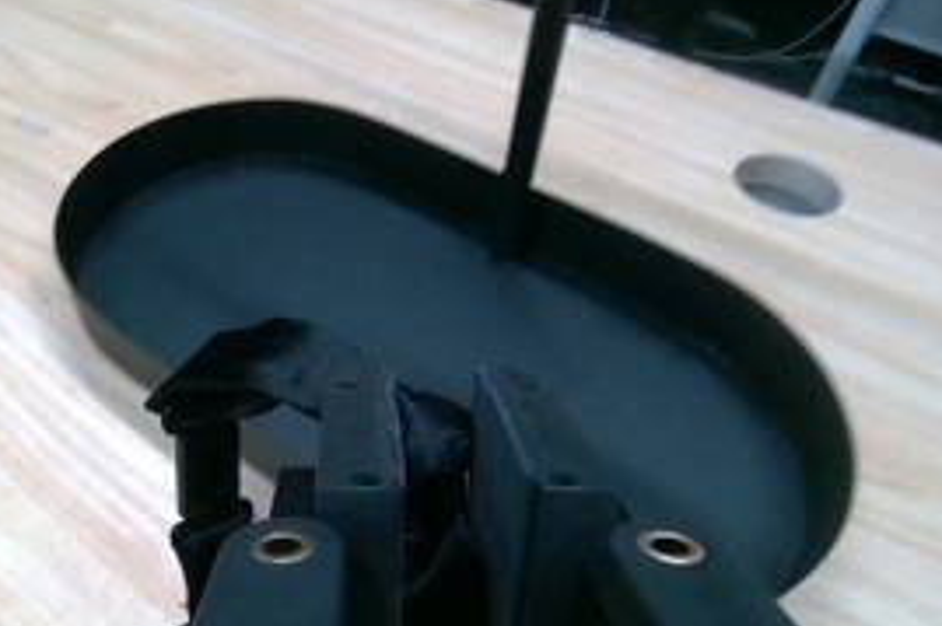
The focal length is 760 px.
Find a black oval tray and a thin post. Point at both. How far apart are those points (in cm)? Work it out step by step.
Black oval tray: at (747, 333), depth ≈ 26.8 cm
Thin post: at (530, 103), depth ≈ 25.6 cm
Gap in the image plane ≈ 11.1 cm
Depth gap = 26.8 − 25.6 = 1.2 cm
Straight-line distance = √(gap in the image plane² + depth gap²) = √(11.1² + 1.2²) = 11.2 cm
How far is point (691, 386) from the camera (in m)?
0.275
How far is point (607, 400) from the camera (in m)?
0.270
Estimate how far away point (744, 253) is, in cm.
32.7
